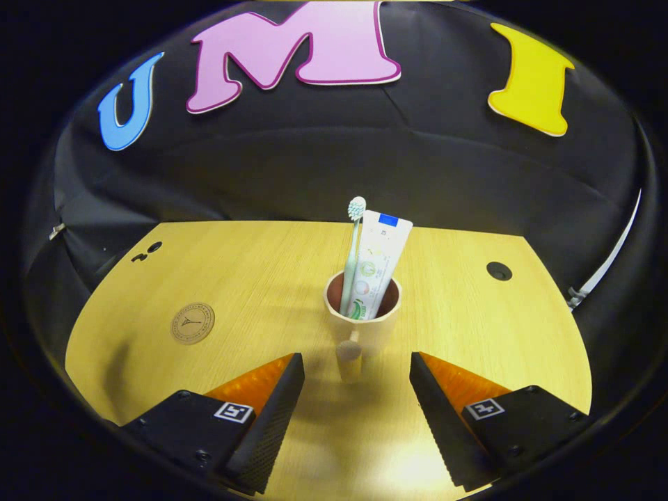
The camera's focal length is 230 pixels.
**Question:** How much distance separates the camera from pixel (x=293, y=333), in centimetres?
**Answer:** 28.2

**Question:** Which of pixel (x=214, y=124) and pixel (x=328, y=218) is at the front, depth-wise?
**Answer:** pixel (x=214, y=124)

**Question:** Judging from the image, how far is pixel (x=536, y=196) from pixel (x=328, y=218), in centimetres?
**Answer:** 48.9

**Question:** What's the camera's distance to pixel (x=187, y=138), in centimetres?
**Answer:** 33.4

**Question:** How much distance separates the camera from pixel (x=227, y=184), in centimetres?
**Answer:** 44.9

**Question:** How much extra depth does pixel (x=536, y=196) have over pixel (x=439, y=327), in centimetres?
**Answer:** 4.7

